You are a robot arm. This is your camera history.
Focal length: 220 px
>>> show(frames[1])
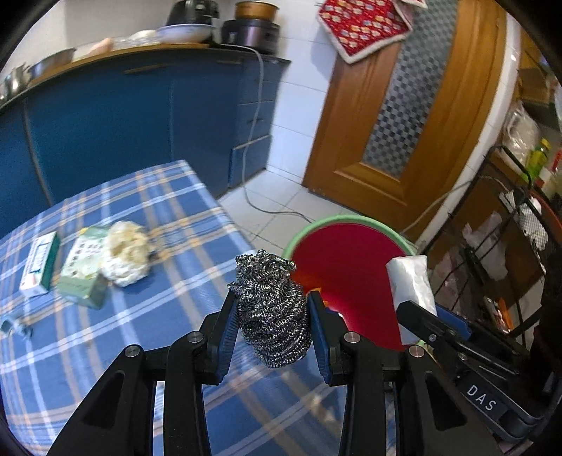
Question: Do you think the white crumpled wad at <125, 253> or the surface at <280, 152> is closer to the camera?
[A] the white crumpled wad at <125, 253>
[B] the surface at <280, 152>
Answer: [A] the white crumpled wad at <125, 253>

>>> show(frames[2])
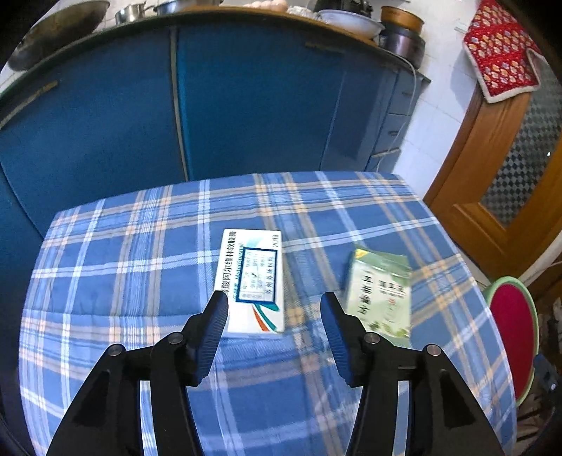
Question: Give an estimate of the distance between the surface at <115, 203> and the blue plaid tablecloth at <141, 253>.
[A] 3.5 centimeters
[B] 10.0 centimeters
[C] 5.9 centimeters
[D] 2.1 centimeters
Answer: [B] 10.0 centimeters

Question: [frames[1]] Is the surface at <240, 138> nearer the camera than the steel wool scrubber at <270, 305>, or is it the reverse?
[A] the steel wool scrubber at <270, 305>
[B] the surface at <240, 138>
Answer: [A] the steel wool scrubber at <270, 305>

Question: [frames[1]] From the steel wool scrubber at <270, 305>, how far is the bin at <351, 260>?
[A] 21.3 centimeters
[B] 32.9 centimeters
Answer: [B] 32.9 centimeters

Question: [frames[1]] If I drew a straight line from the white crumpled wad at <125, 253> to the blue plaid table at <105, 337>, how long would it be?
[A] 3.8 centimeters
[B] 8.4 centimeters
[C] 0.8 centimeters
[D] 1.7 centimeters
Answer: [B] 8.4 centimeters

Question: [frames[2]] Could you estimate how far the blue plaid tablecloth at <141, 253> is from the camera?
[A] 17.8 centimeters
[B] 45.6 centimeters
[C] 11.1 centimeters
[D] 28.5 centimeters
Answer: [A] 17.8 centimeters

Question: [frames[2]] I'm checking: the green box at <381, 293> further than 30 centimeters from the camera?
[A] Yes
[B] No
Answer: [B] No

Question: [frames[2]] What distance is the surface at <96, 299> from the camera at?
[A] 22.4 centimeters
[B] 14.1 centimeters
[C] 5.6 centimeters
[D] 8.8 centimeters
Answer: [B] 14.1 centimeters

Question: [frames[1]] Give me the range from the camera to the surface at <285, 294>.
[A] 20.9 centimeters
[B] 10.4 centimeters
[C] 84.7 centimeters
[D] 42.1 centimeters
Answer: [B] 10.4 centimeters

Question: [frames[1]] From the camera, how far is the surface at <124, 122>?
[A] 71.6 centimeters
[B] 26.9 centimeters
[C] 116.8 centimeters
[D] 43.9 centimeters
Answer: [D] 43.9 centimeters

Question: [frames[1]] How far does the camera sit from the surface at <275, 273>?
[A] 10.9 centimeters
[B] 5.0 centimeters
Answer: [A] 10.9 centimeters

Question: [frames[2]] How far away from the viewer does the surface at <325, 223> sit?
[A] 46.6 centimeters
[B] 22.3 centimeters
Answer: [B] 22.3 centimeters

